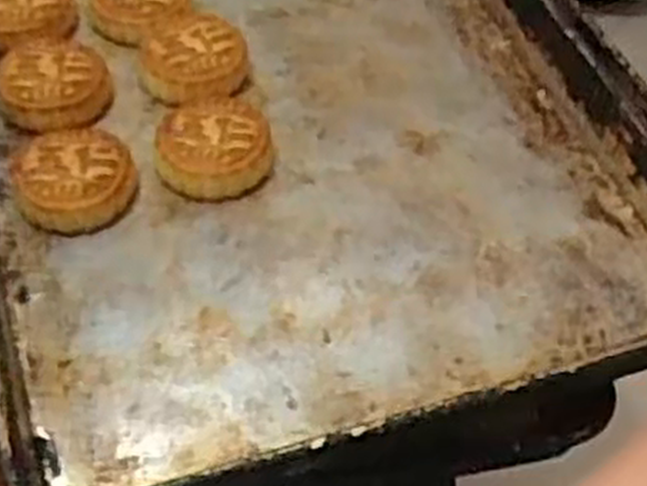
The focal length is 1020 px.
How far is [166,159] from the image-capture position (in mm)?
648

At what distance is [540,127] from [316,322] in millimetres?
224

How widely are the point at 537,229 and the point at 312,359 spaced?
6.51 inches

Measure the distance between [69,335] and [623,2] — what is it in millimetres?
1994

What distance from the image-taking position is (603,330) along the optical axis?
22.77 inches

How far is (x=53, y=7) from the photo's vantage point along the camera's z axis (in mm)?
743

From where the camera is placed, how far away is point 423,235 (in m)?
0.622

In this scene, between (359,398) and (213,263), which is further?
(213,263)

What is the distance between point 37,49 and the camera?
0.713 metres

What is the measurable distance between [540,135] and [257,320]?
0.788ft

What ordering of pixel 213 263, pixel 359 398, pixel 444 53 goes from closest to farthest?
pixel 359 398 → pixel 213 263 → pixel 444 53

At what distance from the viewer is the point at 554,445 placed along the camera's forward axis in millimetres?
608

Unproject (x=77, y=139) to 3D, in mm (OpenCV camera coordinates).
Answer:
(-156, -66, 649)

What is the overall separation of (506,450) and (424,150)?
0.660ft

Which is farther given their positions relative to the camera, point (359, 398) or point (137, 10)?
point (137, 10)

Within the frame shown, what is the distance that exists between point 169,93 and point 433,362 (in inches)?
10.80

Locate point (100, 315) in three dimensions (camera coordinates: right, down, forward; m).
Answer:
(-0.129, 0.042, 0.588)

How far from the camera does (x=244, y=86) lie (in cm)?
72.0

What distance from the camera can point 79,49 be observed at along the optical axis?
2.336ft

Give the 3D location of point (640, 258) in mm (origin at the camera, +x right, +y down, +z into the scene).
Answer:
(191, 9, 617)

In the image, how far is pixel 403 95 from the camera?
721 mm

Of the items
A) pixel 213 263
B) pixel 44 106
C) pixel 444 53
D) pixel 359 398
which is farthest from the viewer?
pixel 444 53
